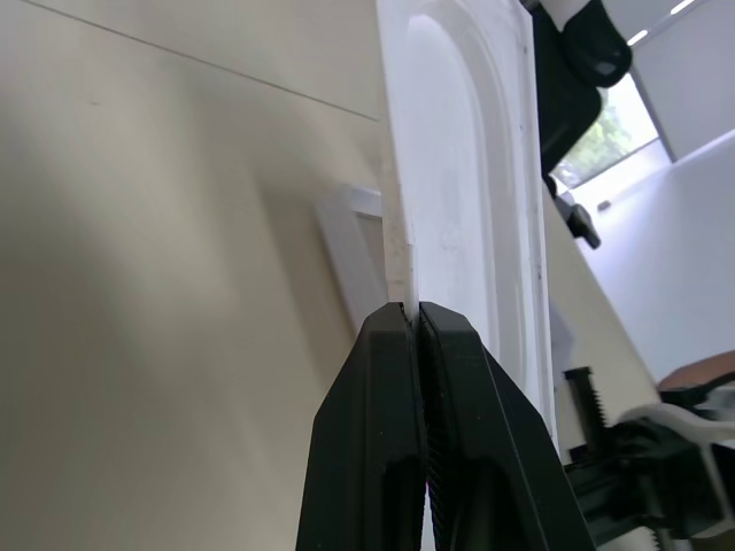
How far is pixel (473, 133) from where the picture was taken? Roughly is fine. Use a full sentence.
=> In this image, the depth of pixel (473, 133) is roughly 6 in.
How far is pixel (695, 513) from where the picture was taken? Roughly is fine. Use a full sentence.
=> In this image, the depth of pixel (695, 513) is roughly 8 in.
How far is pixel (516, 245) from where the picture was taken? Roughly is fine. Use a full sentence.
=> In this image, the depth of pixel (516, 245) is roughly 6 in.
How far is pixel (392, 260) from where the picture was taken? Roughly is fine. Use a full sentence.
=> In this image, the depth of pixel (392, 260) is roughly 4 in.
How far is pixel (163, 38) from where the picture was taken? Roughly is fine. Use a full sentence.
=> In this image, the depth of pixel (163, 38) is roughly 8 in.
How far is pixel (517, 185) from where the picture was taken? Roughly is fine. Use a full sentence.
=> In this image, the depth of pixel (517, 185) is roughly 7 in.
